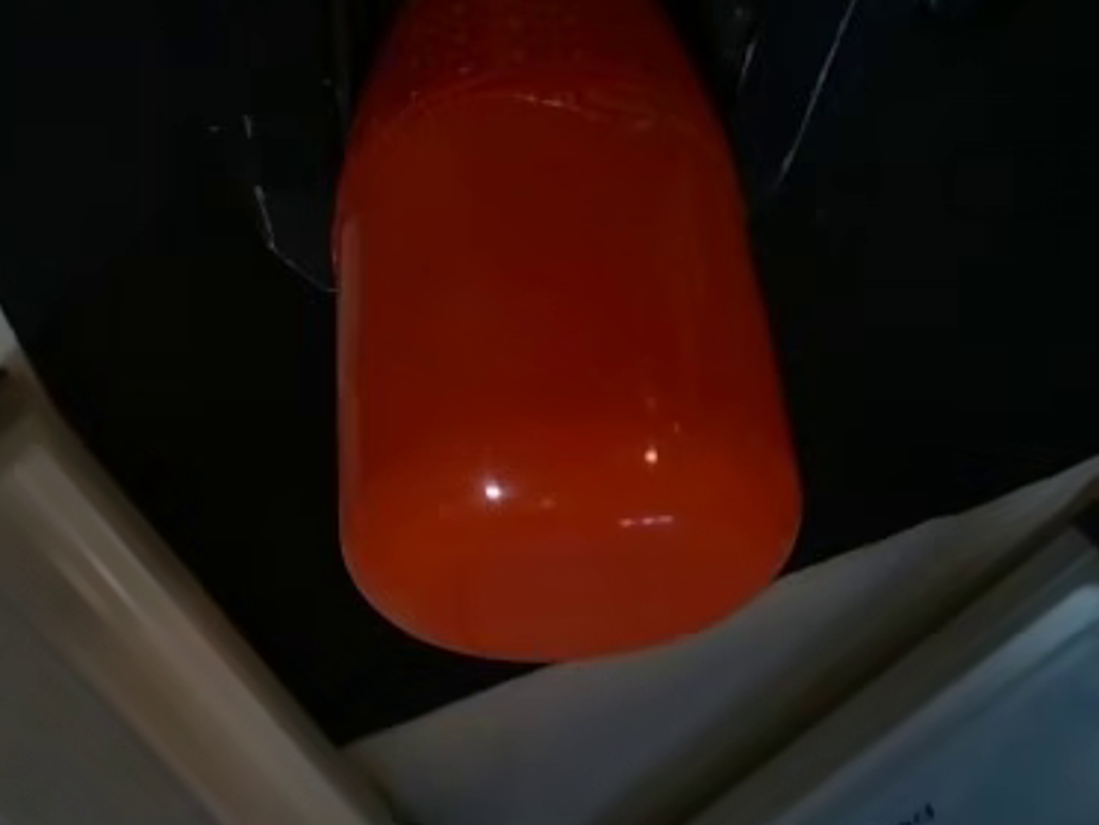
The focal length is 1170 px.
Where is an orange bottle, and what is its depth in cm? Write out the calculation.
Position in the image: (573, 472)
Opposite edges: (337, 270), (749, 265)
Apparent span = √((749 - 337)² + (270 - 265)²) = 412 px
Physical span ≈ 2.3 cm
Depth = focal length · physical span / apparent span = 1170 · 2.3 / 412 = 6.5 cm
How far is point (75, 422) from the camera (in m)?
0.76
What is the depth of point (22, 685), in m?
0.49
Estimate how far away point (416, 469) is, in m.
0.06
